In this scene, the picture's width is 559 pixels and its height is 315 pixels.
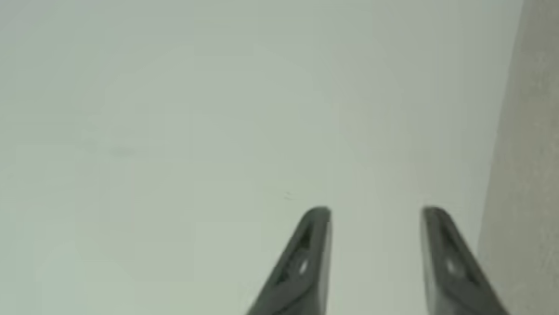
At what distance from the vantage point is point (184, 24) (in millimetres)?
592

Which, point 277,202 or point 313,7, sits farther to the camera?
point 277,202

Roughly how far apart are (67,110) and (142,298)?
0.330 meters

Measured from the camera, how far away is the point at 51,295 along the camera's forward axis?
800mm

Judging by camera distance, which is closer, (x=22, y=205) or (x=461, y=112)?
(x=461, y=112)

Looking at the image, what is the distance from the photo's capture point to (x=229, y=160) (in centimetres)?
65.9

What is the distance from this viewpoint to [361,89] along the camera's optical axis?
618mm

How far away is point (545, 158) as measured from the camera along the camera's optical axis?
0.241 m

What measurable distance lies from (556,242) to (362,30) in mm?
418

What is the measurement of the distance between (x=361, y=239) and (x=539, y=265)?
45.1cm

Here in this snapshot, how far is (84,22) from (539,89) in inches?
20.69

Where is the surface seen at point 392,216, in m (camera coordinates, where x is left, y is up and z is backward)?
(-0.172, -0.090, -0.673)

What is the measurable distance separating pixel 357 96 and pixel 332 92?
3.3 cm

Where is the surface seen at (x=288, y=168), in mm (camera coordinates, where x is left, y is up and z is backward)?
(-14, -16, -658)

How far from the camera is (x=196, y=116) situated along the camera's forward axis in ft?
2.087

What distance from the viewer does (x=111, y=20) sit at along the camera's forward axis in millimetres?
593

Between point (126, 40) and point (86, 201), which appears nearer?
point (126, 40)

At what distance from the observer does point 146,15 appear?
588 mm

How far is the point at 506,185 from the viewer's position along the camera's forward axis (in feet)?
1.009

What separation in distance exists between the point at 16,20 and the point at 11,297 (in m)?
0.460

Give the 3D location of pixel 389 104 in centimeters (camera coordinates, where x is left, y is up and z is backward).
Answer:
(-15.3, 7.5, -62.2)
